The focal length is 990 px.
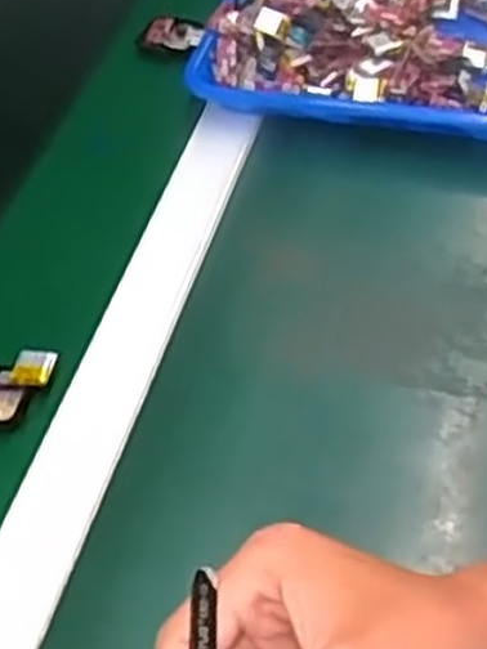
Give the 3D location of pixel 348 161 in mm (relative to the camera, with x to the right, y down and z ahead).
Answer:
(68, -105, 636)

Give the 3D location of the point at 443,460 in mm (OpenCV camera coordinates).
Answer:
(96, 65, 467)

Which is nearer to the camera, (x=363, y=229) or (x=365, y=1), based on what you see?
(x=363, y=229)

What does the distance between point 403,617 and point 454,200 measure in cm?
33.6

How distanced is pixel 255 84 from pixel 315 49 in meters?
0.046

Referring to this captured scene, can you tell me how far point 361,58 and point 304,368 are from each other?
0.234 m

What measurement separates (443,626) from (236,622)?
2.81 inches

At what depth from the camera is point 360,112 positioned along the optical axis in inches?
24.07

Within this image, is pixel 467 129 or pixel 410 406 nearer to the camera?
pixel 410 406

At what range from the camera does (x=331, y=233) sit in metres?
0.585

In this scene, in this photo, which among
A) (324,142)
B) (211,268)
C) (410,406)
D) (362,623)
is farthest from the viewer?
(324,142)

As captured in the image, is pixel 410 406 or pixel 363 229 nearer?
pixel 410 406

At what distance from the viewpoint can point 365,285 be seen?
54.6 cm

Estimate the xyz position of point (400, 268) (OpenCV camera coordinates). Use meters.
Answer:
(0.088, -0.032, 0.552)

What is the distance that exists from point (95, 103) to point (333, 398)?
327mm

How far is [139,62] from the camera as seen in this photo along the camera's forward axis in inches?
28.25

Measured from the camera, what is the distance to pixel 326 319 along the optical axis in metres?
0.527

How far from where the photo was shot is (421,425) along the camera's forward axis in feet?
1.583

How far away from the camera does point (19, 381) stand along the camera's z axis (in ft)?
1.713

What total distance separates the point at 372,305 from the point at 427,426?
8.1cm

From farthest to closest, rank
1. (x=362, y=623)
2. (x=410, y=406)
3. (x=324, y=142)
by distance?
1. (x=324, y=142)
2. (x=410, y=406)
3. (x=362, y=623)

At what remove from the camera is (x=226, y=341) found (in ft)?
1.688

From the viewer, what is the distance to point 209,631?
340 millimetres
